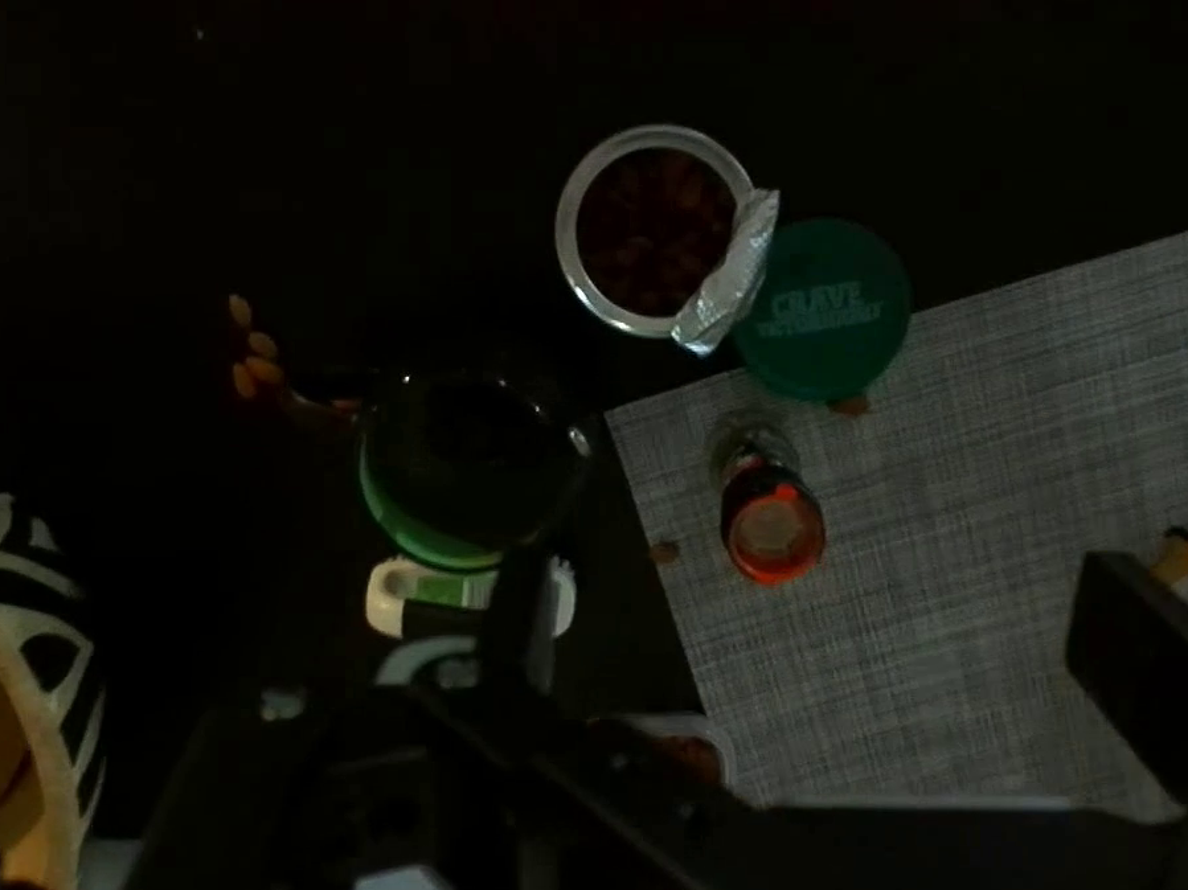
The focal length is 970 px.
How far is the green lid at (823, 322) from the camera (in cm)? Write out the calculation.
Physical size: about 8.7 cm
Endpoints: (789, 397), (867, 229)
Apparent size = sqrt((867 - 789)^2 + (397 - 229)^2) = 185 px
Distance from the camera = focal length * physical size / apparent size = 970 * 8.7 / 185 = 45.6 cm
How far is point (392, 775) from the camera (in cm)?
11.2
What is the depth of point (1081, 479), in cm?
49.6
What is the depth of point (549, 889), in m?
0.098
